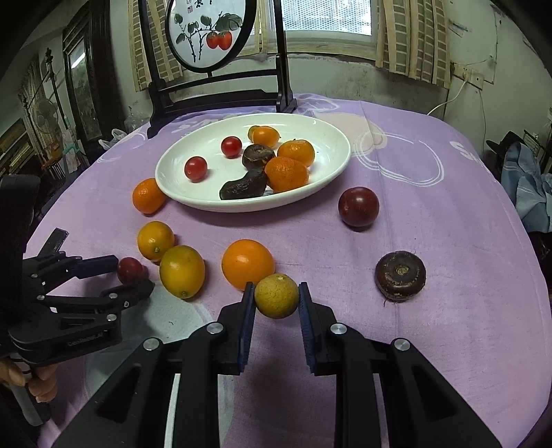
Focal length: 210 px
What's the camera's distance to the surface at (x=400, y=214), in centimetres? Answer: about 19.5 cm
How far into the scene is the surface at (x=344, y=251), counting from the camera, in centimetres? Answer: about 17.8 cm
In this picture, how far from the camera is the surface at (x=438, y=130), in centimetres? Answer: about 32.6 cm
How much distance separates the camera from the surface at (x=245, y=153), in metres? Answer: about 0.248 m
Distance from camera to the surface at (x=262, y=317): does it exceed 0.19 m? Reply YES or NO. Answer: NO
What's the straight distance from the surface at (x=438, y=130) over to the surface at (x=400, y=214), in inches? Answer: about 13.2 in
